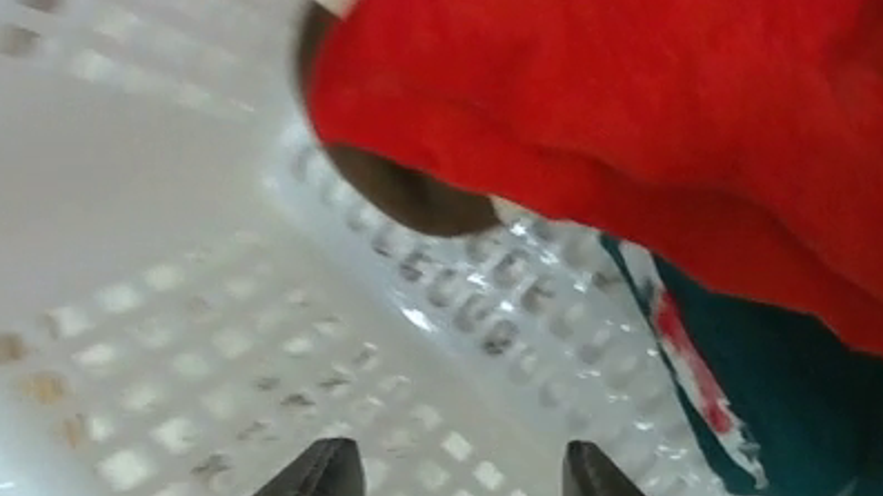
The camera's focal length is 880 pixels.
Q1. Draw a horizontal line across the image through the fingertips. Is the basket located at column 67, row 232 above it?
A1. yes

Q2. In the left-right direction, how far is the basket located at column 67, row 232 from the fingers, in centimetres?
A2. left 8.1

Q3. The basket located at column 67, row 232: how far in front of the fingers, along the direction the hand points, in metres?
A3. 0.052

